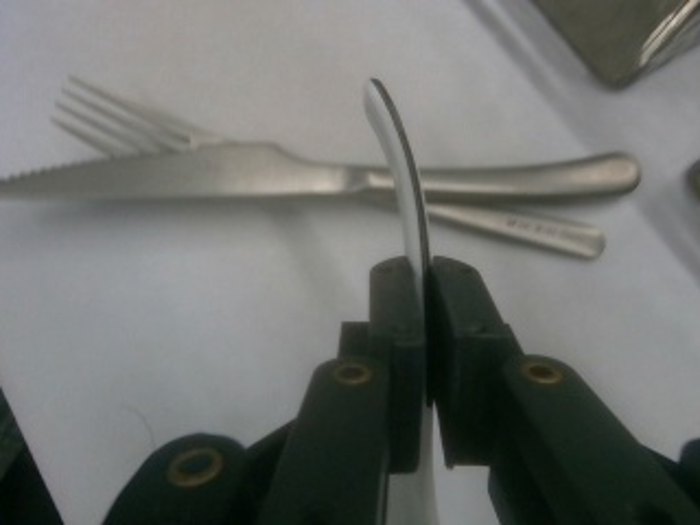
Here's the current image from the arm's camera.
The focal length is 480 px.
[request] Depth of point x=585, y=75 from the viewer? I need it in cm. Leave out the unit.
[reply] 19.4
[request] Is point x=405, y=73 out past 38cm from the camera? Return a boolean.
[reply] false
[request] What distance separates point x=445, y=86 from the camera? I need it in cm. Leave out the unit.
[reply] 19.1
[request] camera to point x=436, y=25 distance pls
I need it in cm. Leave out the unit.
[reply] 19.9
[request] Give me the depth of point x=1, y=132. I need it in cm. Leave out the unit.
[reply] 18.2
